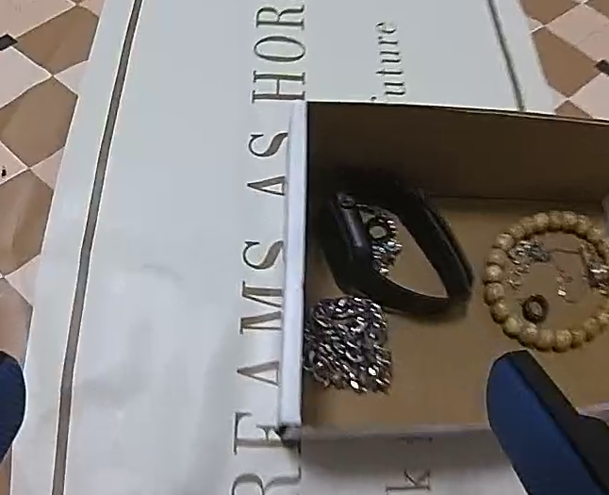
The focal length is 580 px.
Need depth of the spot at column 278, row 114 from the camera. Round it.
about 30 cm
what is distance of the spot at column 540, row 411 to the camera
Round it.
about 9 cm
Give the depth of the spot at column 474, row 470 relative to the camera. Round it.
about 23 cm
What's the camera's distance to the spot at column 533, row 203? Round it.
about 28 cm
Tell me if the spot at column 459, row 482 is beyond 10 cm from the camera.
yes
